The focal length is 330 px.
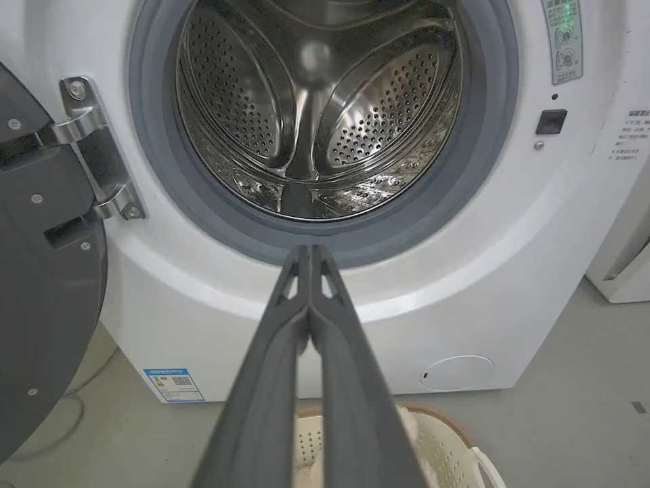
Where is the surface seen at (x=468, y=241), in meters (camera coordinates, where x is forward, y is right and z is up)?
(0.387, 0.165, 0.003)

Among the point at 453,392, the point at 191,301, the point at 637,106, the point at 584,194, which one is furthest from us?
the point at 453,392

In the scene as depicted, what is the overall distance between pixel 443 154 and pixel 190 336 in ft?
1.301

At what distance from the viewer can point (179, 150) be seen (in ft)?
1.115

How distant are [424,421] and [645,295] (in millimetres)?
634

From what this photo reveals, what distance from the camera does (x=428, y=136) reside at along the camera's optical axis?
0.656 m

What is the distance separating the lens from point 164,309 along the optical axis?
0.415 metres

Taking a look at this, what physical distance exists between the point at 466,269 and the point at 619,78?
0.232 m

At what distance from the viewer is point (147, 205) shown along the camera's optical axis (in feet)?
1.133

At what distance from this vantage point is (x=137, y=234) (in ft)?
1.194

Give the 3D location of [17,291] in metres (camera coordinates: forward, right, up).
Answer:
(0.263, -0.257, -0.040)

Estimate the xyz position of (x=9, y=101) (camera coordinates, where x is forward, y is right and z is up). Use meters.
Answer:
(0.215, -0.221, 0.100)

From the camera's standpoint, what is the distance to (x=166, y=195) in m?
0.340

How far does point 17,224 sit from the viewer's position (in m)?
0.246

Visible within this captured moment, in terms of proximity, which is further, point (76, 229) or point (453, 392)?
point (453, 392)

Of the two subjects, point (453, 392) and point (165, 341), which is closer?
point (165, 341)

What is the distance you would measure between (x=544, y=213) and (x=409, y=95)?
41.5 cm

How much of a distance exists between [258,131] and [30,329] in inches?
20.83

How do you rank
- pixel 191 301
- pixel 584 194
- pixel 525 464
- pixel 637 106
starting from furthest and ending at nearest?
pixel 525 464
pixel 191 301
pixel 584 194
pixel 637 106

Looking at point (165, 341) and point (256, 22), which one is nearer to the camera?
point (165, 341)

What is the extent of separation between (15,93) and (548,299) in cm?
57.5

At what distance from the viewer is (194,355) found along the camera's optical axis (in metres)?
0.481

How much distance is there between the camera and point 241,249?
383mm
